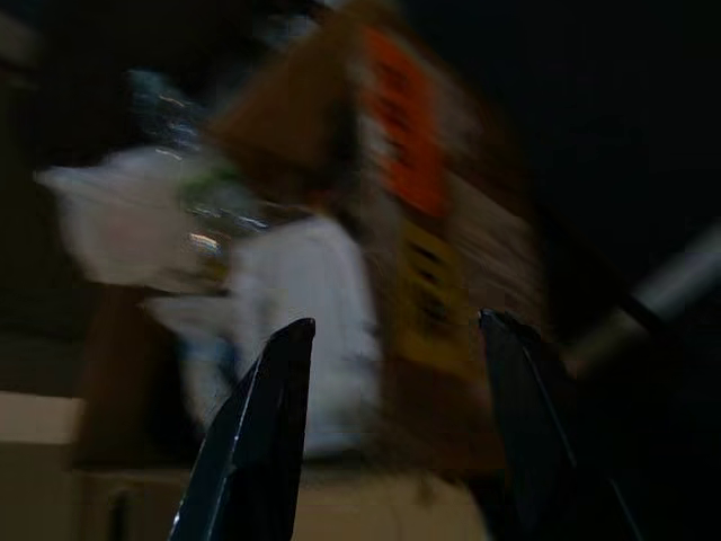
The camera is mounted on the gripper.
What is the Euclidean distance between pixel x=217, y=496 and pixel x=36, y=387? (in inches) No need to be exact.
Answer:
41 in.
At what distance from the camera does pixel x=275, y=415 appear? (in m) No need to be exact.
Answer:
0.07 m.
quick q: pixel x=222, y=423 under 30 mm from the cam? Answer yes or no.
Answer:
No.
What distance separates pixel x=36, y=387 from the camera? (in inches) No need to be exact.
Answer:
34 in.
